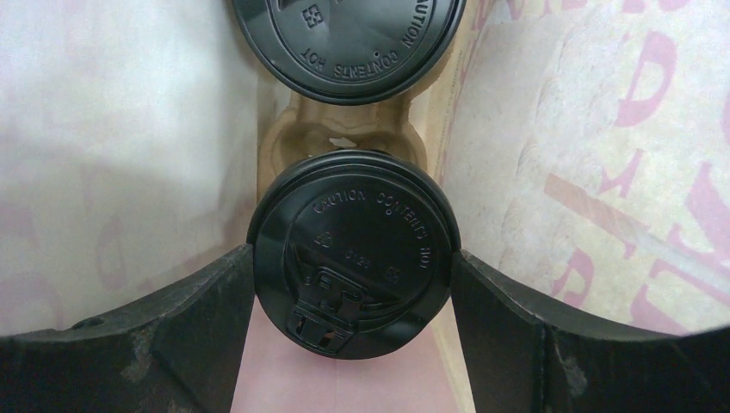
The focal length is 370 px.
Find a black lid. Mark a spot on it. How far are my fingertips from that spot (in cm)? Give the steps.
Where the fingertips would meet: at (352, 256), depth ≈ 14.9 cm
Black lid: at (348, 51), depth ≈ 12.8 cm
Forward = object depth − fingertip depth = 12.8 − 14.9 = -2.1 cm
Right of the fingertips ≈ -0.1 cm
Down from the fingertips ≈ -7.3 cm
Total distance = √(forward² + right² + down²) = √((-2.1)² + (-0.1)² + (-7.3)²) = 7.6 cm
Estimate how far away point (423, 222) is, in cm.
13.6
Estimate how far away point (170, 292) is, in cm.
9.5
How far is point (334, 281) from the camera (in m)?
0.14
